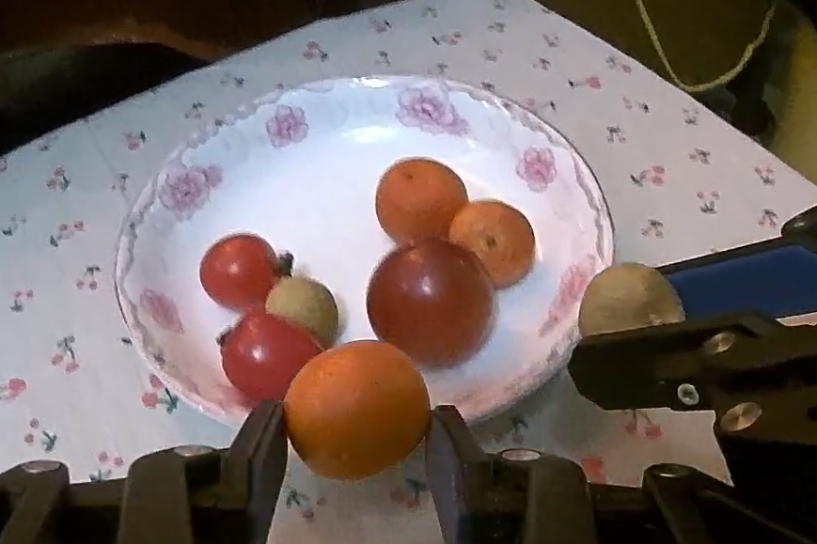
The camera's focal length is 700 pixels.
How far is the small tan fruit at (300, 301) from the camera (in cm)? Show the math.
Physical span ~ 2.7 cm
Opposite edges: (275, 285), (340, 327)
Span in the image = sqrt((340 - 275)**2 + (327 - 285)**2) = 77 px
Distance from the camera = focal length * physical span / span in the image = 700 * 2.7 / 77 = 24.5 cm
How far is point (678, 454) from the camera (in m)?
0.211
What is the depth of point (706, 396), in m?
0.118
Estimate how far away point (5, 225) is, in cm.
32.1
